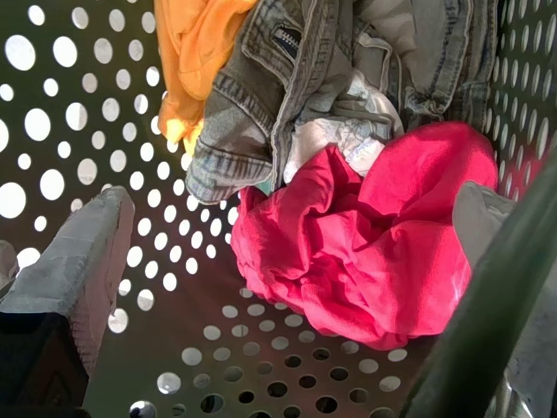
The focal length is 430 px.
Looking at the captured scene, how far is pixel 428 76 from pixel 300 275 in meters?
0.172

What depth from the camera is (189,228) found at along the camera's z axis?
0.368 meters

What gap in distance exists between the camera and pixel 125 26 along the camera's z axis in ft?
0.961

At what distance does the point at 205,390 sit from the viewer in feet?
1.010

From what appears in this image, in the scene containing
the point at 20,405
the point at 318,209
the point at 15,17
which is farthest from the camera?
the point at 318,209

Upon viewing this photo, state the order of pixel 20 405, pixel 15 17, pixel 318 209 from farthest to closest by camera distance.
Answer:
pixel 318 209 > pixel 15 17 > pixel 20 405

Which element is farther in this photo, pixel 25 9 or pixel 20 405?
pixel 25 9

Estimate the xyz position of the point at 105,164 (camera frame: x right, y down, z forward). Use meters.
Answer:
(-0.118, -0.031, 0.290)

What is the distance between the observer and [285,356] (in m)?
0.336

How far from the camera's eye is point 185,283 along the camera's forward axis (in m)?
0.362

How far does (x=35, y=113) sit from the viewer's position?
243 mm

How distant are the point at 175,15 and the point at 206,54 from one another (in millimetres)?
34

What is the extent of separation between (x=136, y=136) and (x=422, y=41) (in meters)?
0.223

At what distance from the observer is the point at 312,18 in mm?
285

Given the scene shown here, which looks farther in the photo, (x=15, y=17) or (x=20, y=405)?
(x=15, y=17)

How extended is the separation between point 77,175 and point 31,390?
0.230 metres

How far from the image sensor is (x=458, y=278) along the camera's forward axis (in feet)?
0.933

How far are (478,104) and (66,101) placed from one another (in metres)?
0.279

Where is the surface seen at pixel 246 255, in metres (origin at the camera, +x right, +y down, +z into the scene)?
(-0.026, 0.037, 0.350)

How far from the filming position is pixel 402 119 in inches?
13.74

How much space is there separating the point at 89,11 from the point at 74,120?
0.069 metres

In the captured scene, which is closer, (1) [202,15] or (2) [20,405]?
(2) [20,405]

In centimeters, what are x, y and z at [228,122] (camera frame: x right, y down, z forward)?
(-3.5, -6.0, 29.6)
